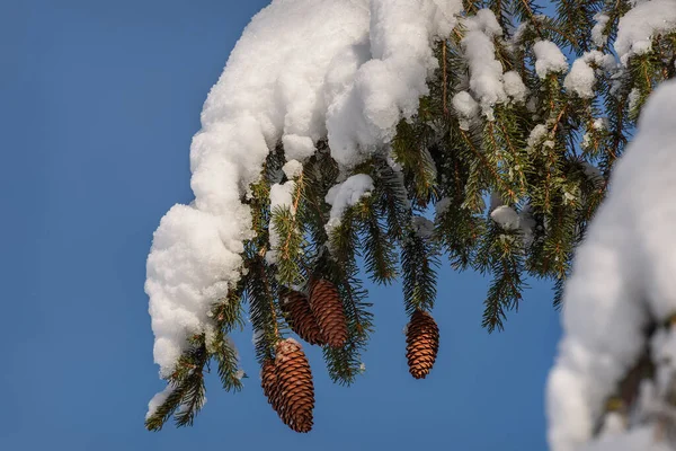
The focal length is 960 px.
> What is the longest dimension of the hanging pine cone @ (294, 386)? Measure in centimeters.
Probably 11.5 cm.
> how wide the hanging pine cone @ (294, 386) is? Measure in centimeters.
About 4.2 cm across.
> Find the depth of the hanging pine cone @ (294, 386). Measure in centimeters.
Maybe 118.8 cm.
